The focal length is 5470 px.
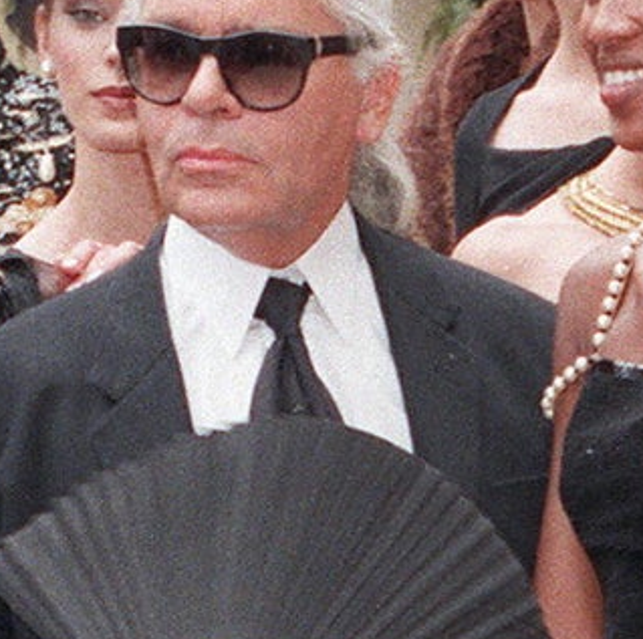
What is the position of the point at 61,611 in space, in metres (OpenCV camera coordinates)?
(-0.25, 0.28, 5.22)

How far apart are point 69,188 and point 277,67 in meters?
3.45

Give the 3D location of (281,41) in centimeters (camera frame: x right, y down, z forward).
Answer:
(-4, -29, 576)

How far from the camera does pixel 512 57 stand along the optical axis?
33.6ft

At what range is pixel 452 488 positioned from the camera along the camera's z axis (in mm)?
5181

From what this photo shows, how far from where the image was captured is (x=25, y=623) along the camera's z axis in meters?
5.60

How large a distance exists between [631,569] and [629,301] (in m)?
0.43

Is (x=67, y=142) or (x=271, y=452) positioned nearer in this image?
(x=271, y=452)

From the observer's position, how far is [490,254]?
8.24m

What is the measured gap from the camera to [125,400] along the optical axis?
567 centimetres

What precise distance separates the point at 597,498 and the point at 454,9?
11946 millimetres

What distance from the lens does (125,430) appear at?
18.5ft

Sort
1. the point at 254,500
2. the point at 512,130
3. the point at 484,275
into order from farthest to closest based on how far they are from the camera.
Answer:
the point at 512,130 > the point at 484,275 > the point at 254,500

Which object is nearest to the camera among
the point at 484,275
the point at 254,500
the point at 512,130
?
the point at 254,500

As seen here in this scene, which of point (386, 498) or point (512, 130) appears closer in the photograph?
point (386, 498)

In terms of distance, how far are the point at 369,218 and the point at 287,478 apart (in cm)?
162

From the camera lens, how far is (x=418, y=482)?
5161 millimetres

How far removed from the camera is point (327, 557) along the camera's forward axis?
5.11m

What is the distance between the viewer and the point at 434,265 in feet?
20.0

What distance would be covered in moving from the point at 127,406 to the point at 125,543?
0.48 meters

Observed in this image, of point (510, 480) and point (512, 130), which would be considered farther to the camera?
point (512, 130)

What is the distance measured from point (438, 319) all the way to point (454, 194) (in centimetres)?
359

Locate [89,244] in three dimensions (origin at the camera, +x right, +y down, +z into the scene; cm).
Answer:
(-30, -10, 715)
